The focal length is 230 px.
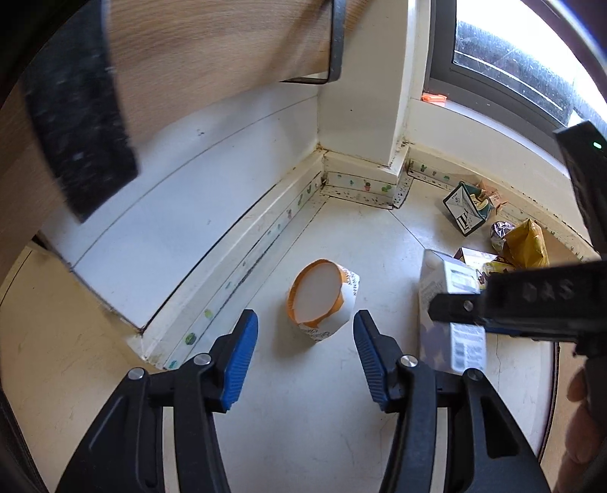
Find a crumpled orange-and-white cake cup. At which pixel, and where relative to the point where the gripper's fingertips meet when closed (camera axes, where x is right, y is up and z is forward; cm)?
[321, 297], offset (1.2, 0.9, 1.8)

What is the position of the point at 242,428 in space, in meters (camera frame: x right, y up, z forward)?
(-0.040, -0.113, 0.120)

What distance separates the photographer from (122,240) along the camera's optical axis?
0.095 m

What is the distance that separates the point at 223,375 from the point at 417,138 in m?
0.354

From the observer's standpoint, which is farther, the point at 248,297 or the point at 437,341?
the point at 248,297

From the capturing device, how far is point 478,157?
0.243 meters

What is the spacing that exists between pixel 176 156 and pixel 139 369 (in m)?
0.107

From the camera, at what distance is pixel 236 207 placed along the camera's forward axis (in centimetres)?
17.5

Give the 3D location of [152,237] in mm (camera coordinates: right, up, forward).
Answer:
(-86, 11, 113)

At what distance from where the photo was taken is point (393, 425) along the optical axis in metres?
0.117

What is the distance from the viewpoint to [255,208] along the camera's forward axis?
194 millimetres

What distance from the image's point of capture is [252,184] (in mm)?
183

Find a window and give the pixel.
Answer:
(512, 49)

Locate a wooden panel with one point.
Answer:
[213,57]

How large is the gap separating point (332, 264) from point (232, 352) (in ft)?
0.293

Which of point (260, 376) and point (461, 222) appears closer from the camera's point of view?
point (260, 376)

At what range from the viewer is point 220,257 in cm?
16.5

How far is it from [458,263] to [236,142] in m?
0.186

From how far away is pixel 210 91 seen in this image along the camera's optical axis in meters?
0.079

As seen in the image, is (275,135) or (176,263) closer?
(176,263)
